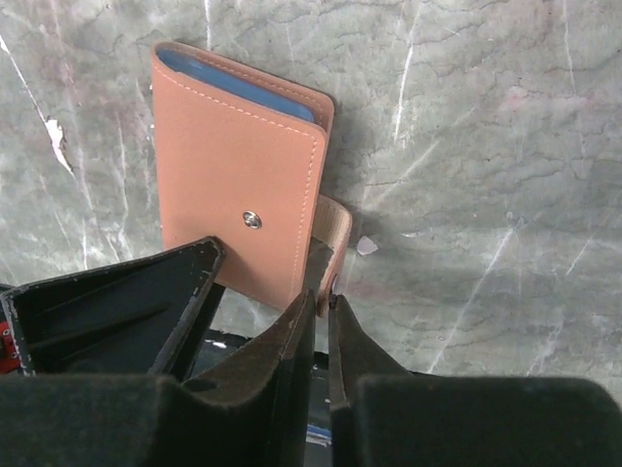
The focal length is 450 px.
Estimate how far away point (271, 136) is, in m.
0.151
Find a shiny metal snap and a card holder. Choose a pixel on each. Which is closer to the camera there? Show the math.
Shiny metal snap: pixel (252, 220), depth ≈ 18.3 cm
Card holder: pixel (240, 154), depth ≈ 16.2 cm
Comparison: 16.2 < 18.3
Closer: card holder
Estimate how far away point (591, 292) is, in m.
0.156
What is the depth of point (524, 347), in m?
0.183
